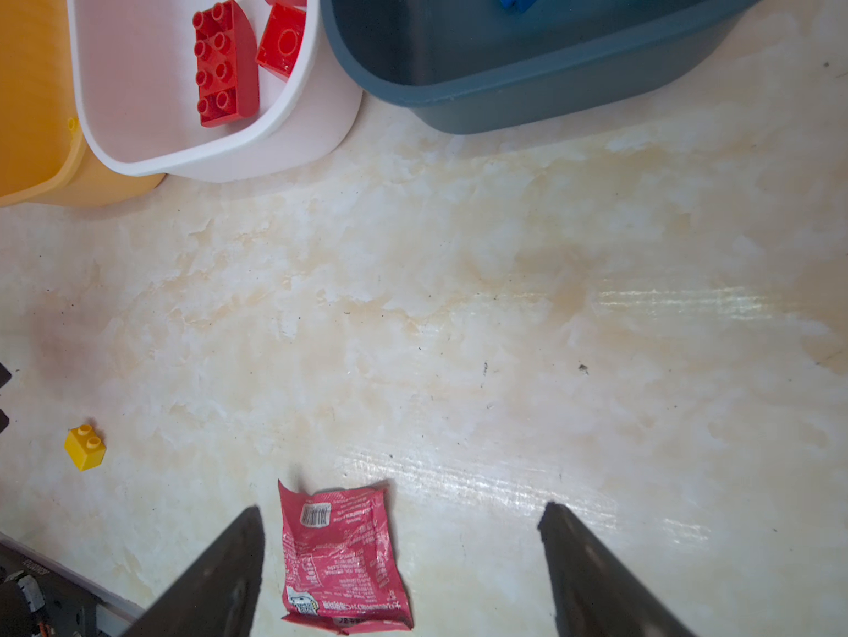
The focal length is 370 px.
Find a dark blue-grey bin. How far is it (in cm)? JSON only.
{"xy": [641, 47], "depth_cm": 10.4}
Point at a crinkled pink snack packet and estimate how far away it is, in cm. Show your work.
Position in the image: (344, 590)
Opposite edges: (285, 559), (393, 554)
Span in the image = √((393 − 285)² + (559 − 554)²) = 108 px
Real span ≈ 6.6 cm
Distance = focal length × real span ÷ span in the image = 370 × 6.6 ÷ 108 = 22.6 cm
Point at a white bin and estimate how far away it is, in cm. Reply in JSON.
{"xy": [131, 37], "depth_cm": 23.1}
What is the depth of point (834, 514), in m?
0.140
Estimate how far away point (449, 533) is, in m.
0.203
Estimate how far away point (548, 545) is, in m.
0.092
